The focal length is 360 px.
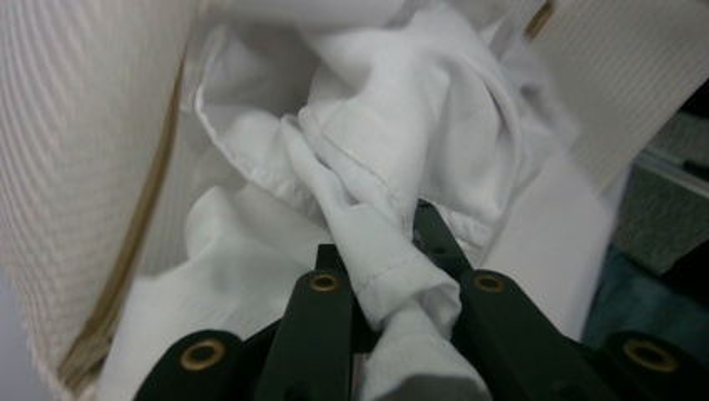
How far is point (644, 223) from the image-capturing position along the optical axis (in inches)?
39.24

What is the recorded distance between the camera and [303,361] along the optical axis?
0.05 m

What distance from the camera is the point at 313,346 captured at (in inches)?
2.16

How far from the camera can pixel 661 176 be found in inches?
42.20

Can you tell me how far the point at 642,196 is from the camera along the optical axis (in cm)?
103.9

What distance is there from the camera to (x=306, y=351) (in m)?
0.05

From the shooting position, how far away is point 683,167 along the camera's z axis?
41.61 inches
